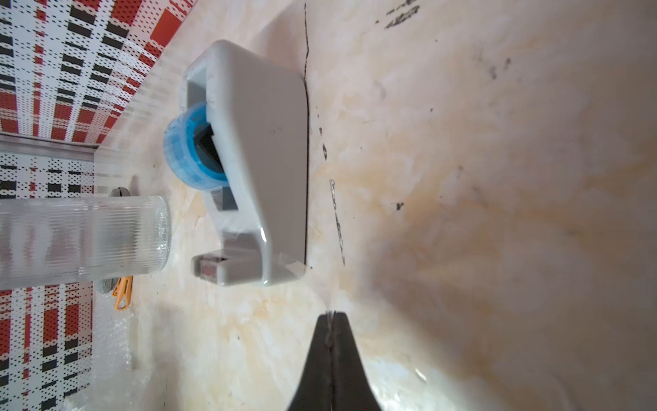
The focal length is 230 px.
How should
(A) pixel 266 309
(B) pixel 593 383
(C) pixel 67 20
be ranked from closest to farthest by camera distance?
(B) pixel 593 383 → (A) pixel 266 309 → (C) pixel 67 20

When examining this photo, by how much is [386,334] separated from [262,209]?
0.079 metres

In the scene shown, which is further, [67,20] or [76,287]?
[76,287]

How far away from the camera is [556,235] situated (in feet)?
0.233

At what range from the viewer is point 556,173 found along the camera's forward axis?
71 mm

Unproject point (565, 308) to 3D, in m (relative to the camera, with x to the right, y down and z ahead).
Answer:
(0.072, 0.029, 0.070)

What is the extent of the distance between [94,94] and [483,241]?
67.2 cm

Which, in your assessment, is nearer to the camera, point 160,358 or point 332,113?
point 332,113

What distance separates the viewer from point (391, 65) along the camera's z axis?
10.5 centimetres

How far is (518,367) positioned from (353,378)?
57mm

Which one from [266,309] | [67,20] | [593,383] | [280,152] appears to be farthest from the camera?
[67,20]

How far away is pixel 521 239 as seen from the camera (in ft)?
0.250

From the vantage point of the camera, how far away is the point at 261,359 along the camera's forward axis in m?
0.160

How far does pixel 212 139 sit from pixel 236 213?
0.119 ft

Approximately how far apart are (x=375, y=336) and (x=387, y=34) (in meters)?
0.130

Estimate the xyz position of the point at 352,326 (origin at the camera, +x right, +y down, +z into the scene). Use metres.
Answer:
(0.012, 0.056, 0.116)

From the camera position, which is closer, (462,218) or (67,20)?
(462,218)

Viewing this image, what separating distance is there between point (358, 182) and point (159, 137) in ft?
1.005

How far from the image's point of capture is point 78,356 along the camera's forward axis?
60.0cm

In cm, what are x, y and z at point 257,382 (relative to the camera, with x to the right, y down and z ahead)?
(-4.9, 11.4, 16.2)

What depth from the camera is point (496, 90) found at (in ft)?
0.265

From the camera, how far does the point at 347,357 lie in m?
0.071

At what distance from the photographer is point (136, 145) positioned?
36.3cm
